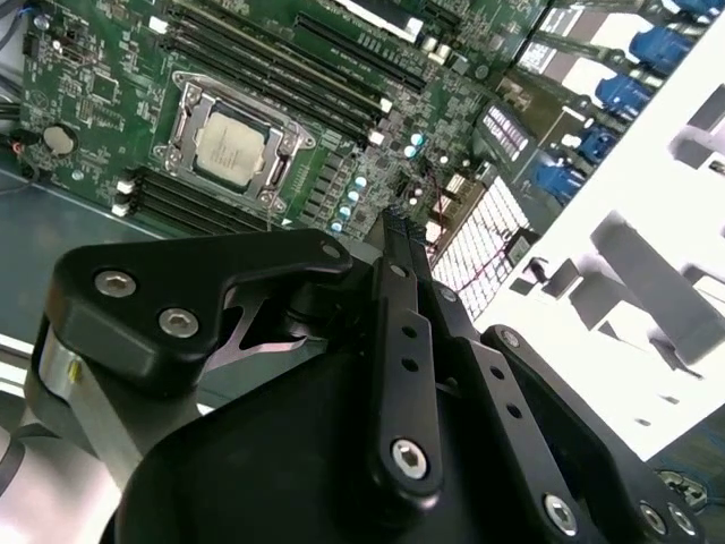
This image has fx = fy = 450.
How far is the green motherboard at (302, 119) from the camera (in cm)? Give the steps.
Real size ≈ 31.8 cm
Endpoints: (22, 119), (476, 119)
Apparent size = 476 - 22 = 454 px
Depth = focal length · real size / apparent size = 450 · 31.8 / 454 = 31.5 cm
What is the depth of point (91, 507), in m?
0.356
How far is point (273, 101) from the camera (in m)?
0.300
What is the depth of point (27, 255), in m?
0.280
